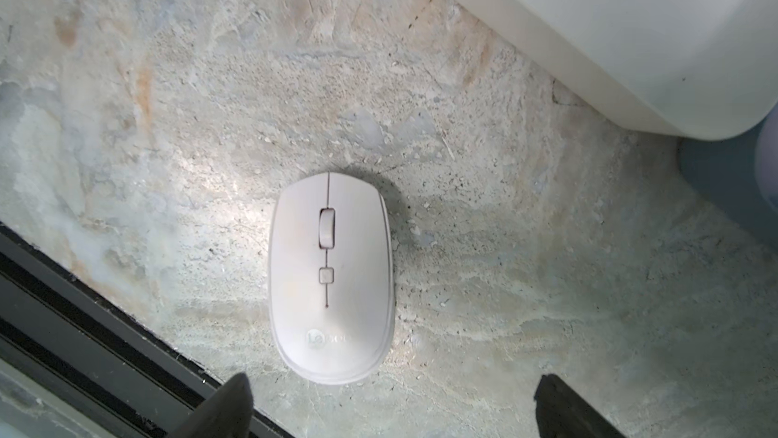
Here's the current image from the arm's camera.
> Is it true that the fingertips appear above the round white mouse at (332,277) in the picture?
No.
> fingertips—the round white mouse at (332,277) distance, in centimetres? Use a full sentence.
Distance from the claw tips to the round white mouse at (332,277) is estimated at 5.7 centimetres.
